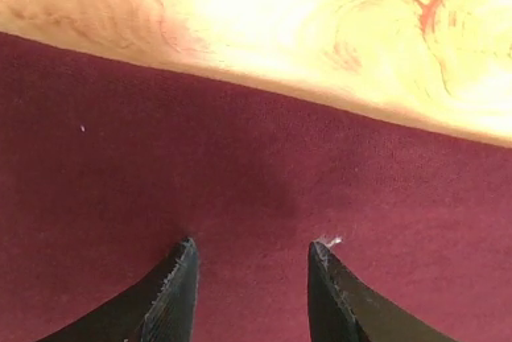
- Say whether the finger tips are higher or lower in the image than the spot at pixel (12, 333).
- The finger tips are higher in the image.
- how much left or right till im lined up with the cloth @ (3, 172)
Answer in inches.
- 2.3 inches left to line up with the cloth.
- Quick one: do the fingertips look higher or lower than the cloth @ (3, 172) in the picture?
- In the picture, the fingertips appear lower than the cloth @ (3, 172).
